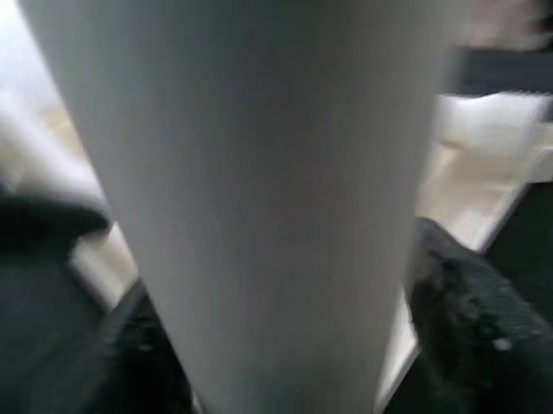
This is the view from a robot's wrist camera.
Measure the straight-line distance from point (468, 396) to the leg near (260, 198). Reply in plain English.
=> 5 centimeters or so.
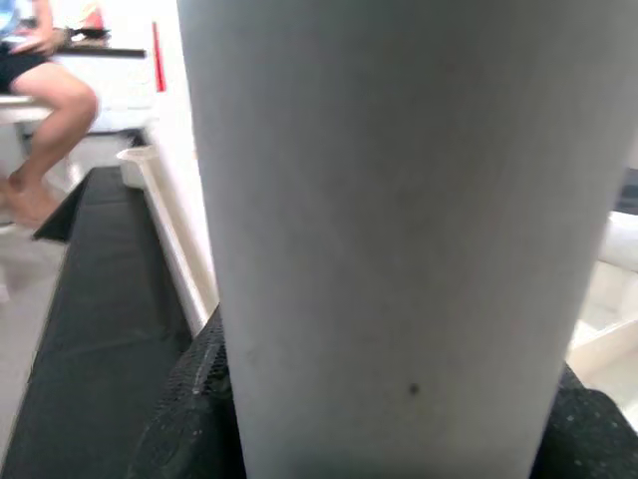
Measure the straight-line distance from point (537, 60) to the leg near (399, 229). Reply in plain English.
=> 2 centimeters or so.
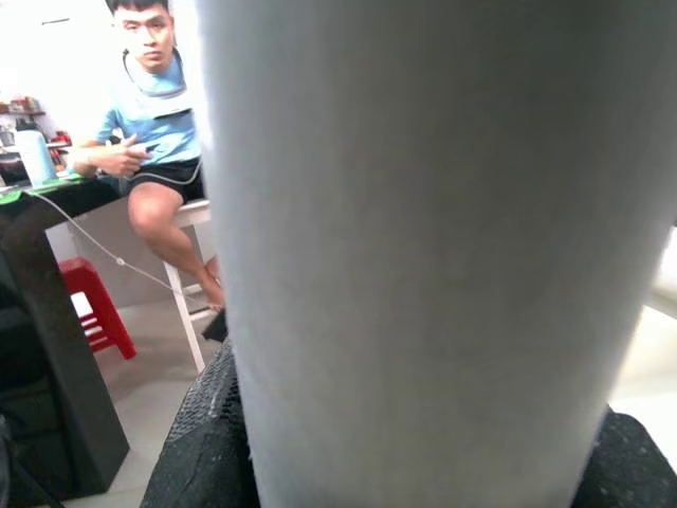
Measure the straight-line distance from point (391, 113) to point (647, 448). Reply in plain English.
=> 6 centimeters or so.
